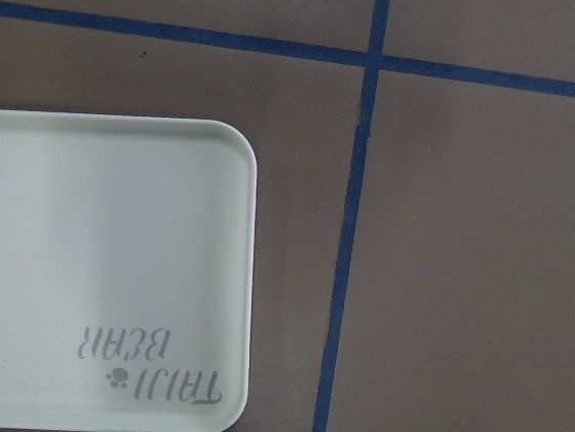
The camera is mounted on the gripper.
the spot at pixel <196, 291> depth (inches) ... 14
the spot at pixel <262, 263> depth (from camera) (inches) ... 14
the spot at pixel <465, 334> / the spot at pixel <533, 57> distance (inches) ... 8
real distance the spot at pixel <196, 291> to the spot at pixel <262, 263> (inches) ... 2
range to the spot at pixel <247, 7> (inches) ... 13
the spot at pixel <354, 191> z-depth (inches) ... 13
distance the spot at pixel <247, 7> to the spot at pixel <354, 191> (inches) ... 6
